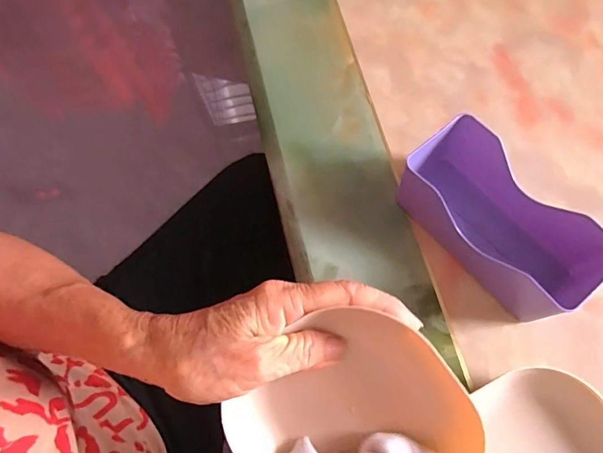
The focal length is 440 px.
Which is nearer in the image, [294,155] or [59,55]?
[294,155]

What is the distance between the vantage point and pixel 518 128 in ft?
1.263

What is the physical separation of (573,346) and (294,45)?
0.351 m

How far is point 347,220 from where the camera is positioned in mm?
361

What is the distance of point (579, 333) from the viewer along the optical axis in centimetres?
31.6

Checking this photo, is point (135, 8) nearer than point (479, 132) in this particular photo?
No

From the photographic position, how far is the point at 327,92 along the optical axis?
1.323 ft

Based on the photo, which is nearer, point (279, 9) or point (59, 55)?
point (279, 9)

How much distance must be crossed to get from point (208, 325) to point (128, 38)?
48.89 inches

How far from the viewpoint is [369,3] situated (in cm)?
44.6

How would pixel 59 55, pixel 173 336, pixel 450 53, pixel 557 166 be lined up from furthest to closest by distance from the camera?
pixel 59 55
pixel 450 53
pixel 557 166
pixel 173 336

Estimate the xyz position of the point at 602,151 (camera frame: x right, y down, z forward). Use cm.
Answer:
(26.3, -6.5, 37.6)

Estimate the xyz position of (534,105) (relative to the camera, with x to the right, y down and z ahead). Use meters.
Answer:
(0.211, -0.109, 0.393)

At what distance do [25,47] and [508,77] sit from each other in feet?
4.721

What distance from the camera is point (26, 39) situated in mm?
1333

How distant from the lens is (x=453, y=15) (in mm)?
435

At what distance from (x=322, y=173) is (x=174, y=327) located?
0.621 ft

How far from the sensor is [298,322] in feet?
0.772

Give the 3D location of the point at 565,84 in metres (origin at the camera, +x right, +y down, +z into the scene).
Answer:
(0.242, -0.130, 0.398)

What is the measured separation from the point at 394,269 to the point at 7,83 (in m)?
1.606

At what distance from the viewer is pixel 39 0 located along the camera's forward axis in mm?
1205

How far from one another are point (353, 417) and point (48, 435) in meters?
0.184

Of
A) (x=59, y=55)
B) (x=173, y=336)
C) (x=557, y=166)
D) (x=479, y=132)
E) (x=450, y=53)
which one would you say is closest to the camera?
(x=173, y=336)
